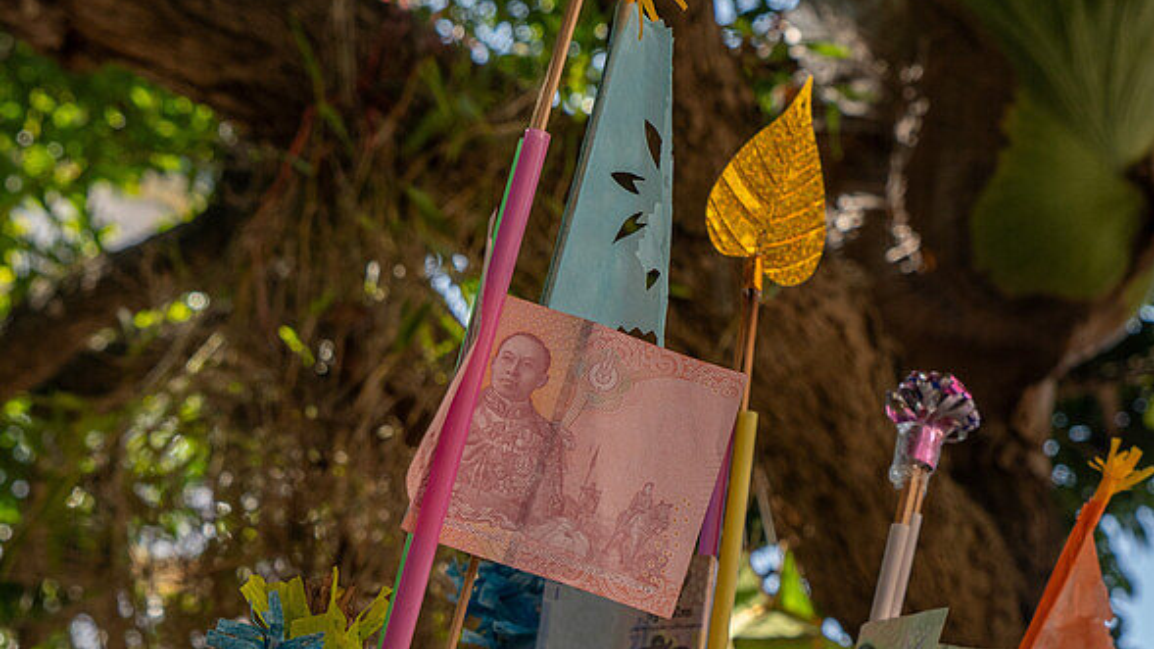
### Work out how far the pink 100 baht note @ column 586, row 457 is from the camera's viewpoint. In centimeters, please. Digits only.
69.8

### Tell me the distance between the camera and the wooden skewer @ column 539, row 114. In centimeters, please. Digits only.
65.6

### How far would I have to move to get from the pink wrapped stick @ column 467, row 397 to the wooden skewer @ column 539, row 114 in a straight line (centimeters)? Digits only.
8.4

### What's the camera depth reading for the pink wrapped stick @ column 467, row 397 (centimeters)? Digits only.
66.3

